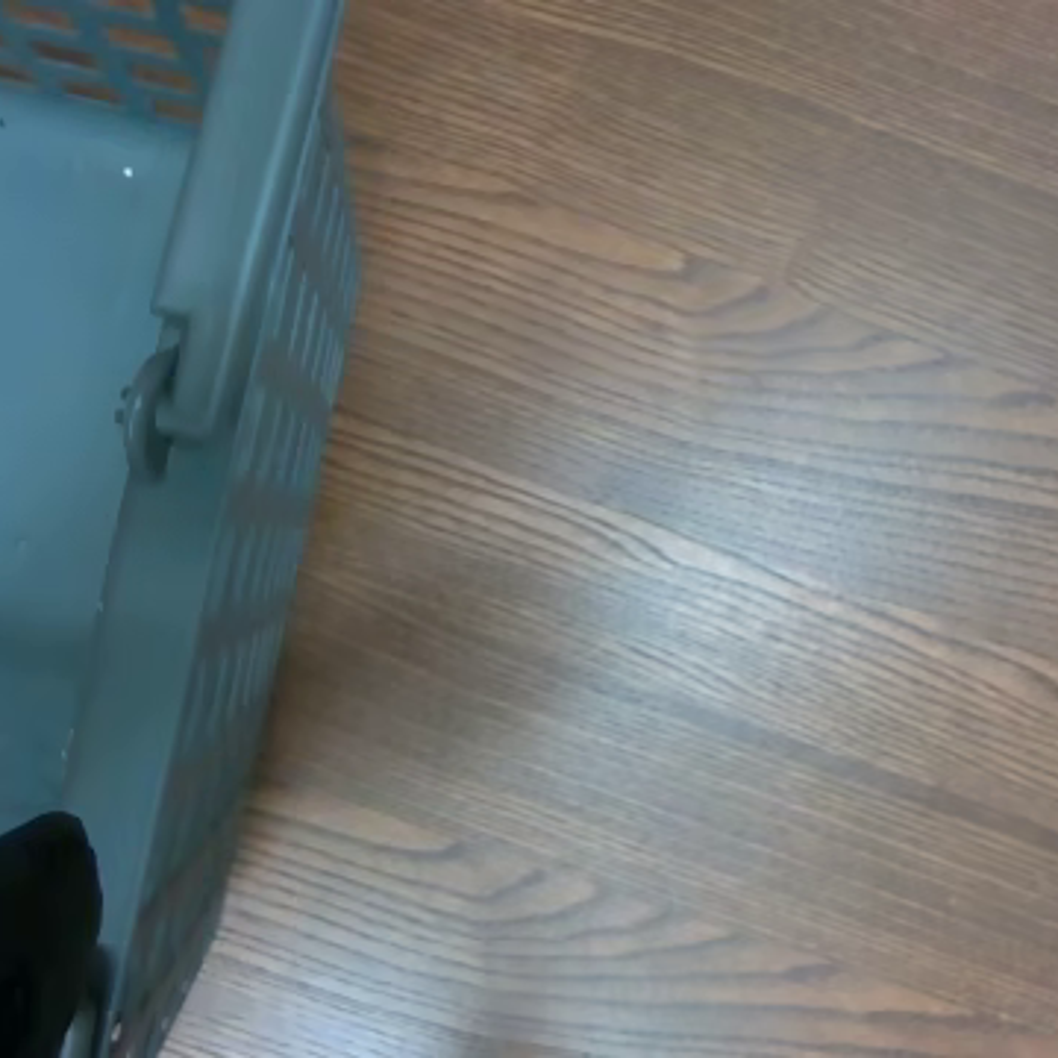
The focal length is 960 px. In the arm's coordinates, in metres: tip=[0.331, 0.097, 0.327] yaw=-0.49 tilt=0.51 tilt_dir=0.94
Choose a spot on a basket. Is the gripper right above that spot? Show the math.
Basket: pixel (1, 254)
Where the gripper would land: (518, 639)
Gap right in the picture ≈ -0.224 m
Gap up in the picture ≈ 0.163 m
Picture right, in the arm's axes = (cos(yaw), sin(yaw)) = (cos(-0.49), sin(-0.49)) = (0.882, -0.471)
Picture up, in the arm's axes = (-sin(yaw), cos(yaw)) = (0.471, 0.882)
Move = gap right × picture right + gap up × picture up = -0.224 × (0.882, -0.471) + 0.163 × (0.471, 0.882) = (-0.121, 0.249) m
Goal = tip + move = (0.331, 0.097) + (-0.121, 0.249) = (0.210, 0.346) m
Length of the move = √((-0.121)² + 0.249²) = 0.277 m
Lined up (within 0.02 m)? 0.277 ≥ 0.02, so no
